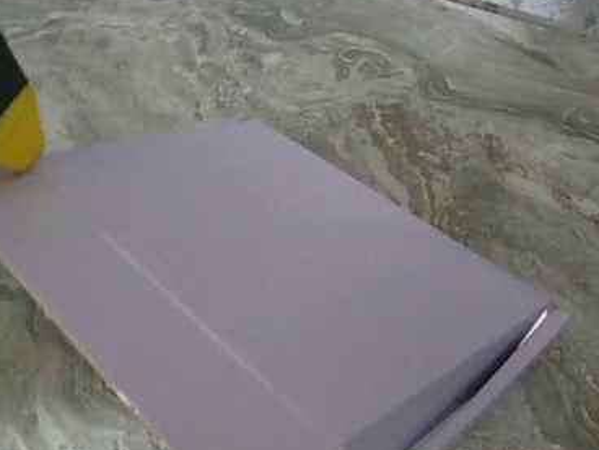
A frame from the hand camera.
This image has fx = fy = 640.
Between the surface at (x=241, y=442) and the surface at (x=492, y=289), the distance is 141 mm.
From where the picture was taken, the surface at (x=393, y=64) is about 493 mm away.
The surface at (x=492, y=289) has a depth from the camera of 263 mm.
